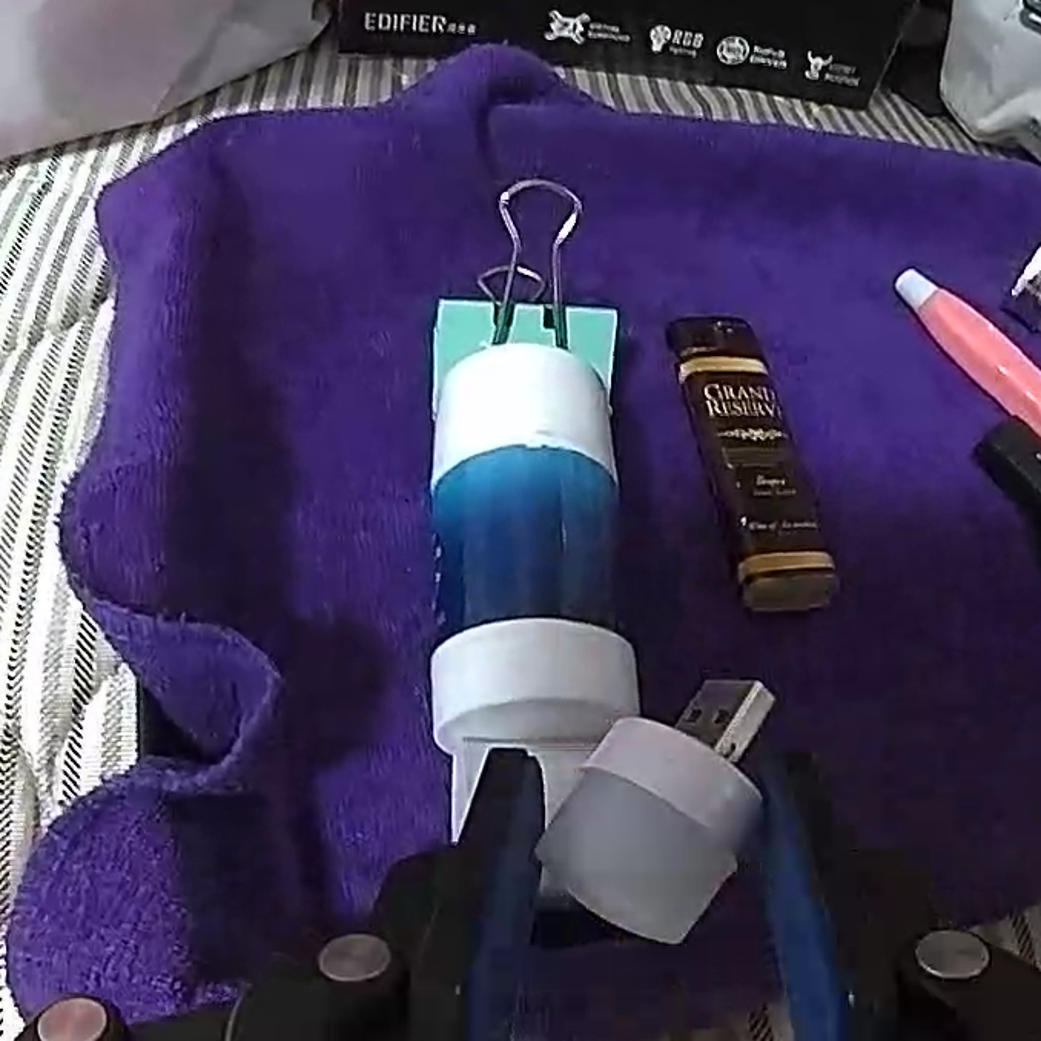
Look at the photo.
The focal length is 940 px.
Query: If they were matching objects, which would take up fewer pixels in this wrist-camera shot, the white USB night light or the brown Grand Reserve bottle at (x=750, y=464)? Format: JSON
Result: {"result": "the brown Grand Reserve bottle"}
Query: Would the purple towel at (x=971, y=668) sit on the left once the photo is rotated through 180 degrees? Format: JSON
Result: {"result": "yes"}
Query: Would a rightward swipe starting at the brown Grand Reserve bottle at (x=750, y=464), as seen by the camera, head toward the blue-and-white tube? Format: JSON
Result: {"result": "no"}
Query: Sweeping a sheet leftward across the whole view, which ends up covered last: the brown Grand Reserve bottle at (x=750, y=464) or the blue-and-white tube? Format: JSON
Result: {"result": "the blue-and-white tube"}
